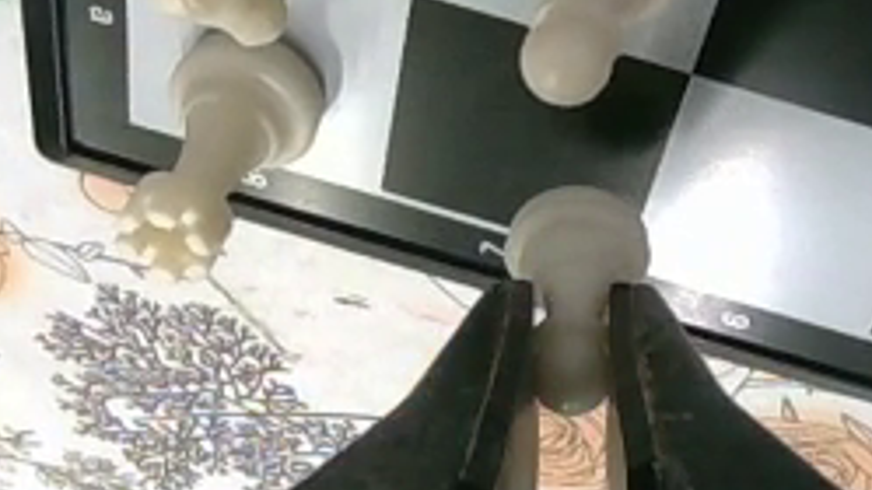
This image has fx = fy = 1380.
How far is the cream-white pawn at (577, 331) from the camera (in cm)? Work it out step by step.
True size ≈ 2.5 cm
Edge pixels: (577, 187), (577, 414)
Size in pixels = 414 - 187 = 227 px
Distance from the camera = focal length * true size / size in pixels = 1380 * 2.5 / 227 = 15.2 cm
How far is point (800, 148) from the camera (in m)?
0.153
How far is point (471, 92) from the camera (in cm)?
15.7
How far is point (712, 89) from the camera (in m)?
0.150
